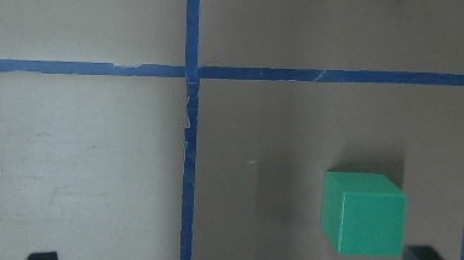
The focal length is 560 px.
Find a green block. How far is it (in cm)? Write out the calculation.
Location: (362, 213)
Edge pixels: (362, 255), (365, 171)
Span in pixels = √((365 − 362)² + (255 − 171)²) = 84 px
Actual span ≈ 6.7 cm
Distance = focal length × actual span ÷ span in pixels = 560 × 6.7 ÷ 84 = 44.7 cm
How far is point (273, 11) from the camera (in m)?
0.448
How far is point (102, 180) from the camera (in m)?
0.463
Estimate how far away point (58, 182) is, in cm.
46.2
